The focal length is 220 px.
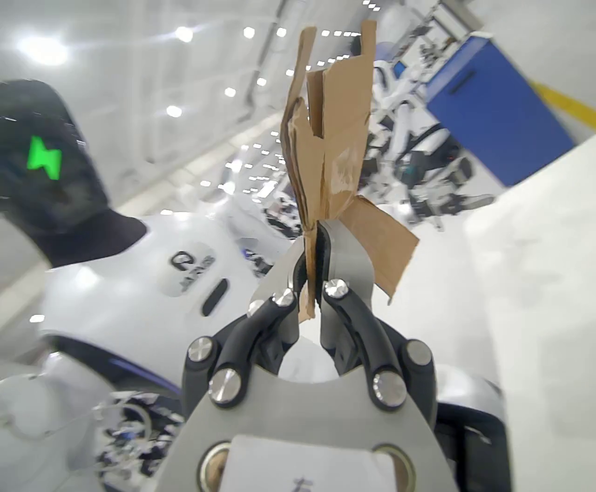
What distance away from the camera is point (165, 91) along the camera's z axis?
4.311 metres

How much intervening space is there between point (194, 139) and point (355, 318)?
6.614 m

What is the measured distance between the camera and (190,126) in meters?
5.219

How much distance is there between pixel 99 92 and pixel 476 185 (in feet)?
18.583

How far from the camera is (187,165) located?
559.2 centimetres

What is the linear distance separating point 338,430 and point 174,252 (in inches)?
13.66

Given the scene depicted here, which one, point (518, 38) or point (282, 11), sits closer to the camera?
point (518, 38)

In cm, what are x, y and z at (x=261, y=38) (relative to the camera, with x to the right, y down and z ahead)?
(-106.5, -453.4, 493.8)

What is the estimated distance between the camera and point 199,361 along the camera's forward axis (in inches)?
2.58

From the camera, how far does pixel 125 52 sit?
3421 millimetres

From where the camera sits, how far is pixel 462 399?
2.116ft

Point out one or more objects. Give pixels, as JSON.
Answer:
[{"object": "carton", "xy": [327, 145]}]

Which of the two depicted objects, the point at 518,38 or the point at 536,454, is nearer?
the point at 536,454

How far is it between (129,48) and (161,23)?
714 mm

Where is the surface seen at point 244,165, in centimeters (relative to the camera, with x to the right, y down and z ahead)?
(-170.2, -193.5, 609.2)

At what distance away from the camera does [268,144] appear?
6432 mm

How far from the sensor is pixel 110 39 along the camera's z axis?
123.30 inches

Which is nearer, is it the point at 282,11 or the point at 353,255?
the point at 353,255
